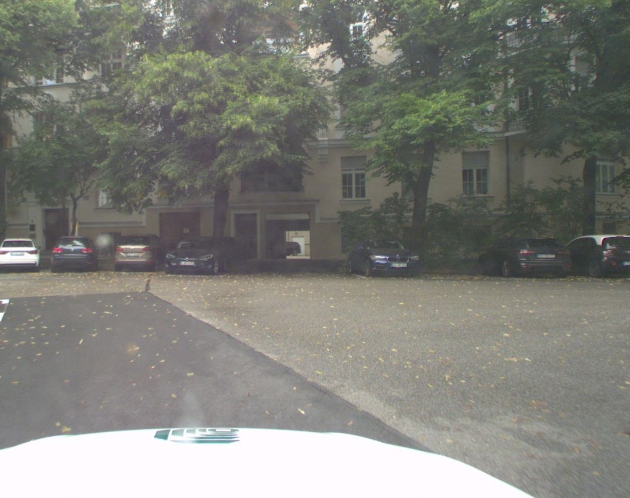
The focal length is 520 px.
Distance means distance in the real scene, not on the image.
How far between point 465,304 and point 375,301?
1.68m

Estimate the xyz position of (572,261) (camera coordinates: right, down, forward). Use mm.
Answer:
(7692, 342, 18820)

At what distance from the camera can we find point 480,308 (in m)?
10.8

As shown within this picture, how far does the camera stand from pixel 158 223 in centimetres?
2902

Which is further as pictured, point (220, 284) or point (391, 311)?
point (220, 284)

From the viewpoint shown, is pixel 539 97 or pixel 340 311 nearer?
pixel 340 311

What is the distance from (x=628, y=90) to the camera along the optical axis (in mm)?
19912

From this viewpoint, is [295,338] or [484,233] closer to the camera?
[295,338]

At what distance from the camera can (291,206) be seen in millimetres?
29271

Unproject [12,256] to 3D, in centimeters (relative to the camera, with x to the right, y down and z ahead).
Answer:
(-1196, 34, 1837)

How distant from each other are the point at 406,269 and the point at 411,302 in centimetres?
737

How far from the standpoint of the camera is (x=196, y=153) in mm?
17897

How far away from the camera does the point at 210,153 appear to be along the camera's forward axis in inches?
788

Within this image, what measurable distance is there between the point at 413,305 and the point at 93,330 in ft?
20.0

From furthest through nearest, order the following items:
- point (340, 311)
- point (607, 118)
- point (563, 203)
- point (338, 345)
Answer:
point (563, 203) → point (607, 118) → point (340, 311) → point (338, 345)

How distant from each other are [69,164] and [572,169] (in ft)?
77.8

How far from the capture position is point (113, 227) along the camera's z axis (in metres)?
28.9

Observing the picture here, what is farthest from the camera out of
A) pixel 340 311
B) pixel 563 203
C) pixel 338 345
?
pixel 563 203

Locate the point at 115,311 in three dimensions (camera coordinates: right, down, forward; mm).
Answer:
(-3819, 1190, 9302)

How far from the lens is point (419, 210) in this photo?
77.8 feet

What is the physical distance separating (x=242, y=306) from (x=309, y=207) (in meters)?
19.5

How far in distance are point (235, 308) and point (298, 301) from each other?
1.61 metres

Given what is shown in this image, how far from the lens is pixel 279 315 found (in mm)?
9163
